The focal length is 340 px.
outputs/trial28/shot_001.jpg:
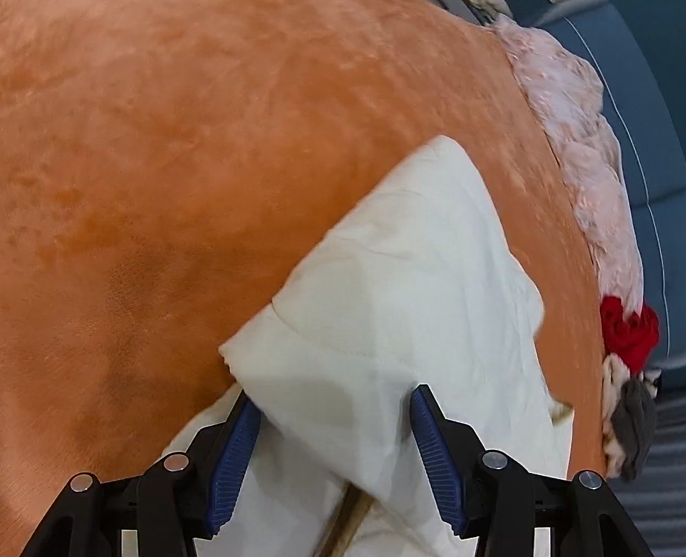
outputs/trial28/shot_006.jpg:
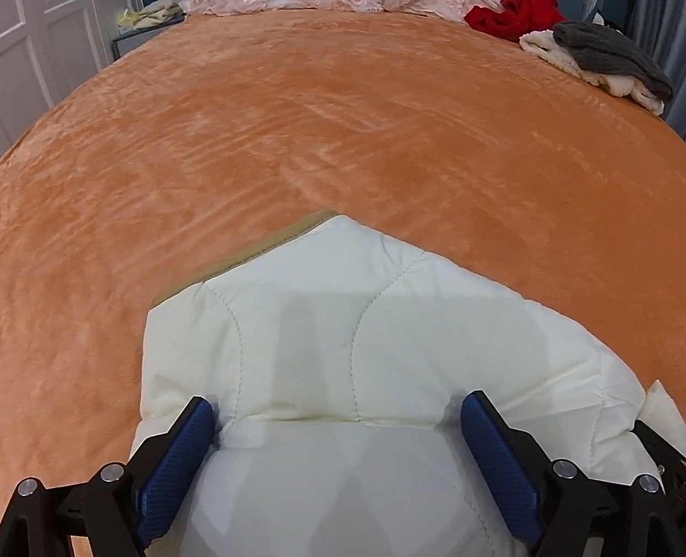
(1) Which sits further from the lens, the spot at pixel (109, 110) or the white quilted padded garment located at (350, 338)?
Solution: the spot at pixel (109, 110)
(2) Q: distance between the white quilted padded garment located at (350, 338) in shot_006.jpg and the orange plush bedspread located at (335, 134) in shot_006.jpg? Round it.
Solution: 0.21 meters
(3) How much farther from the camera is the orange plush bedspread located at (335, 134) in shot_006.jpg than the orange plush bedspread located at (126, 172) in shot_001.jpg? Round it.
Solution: 0.17 meters
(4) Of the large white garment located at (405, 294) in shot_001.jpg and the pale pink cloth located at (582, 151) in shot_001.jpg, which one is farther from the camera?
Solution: the pale pink cloth
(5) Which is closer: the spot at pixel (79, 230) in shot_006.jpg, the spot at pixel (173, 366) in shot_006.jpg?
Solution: the spot at pixel (173, 366) in shot_006.jpg
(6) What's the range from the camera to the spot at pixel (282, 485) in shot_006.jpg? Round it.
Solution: 0.09 meters
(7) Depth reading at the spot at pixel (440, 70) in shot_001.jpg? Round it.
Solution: 0.36 meters
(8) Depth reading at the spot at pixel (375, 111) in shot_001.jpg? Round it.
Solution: 0.23 meters
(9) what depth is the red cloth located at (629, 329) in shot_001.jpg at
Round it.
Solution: 0.93 meters
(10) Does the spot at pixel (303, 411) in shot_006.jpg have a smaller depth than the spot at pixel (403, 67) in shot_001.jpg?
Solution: yes
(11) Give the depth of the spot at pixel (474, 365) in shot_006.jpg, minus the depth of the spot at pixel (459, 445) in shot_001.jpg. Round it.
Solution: 0.05 meters
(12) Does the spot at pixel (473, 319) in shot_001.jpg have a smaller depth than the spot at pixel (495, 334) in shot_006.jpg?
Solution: no
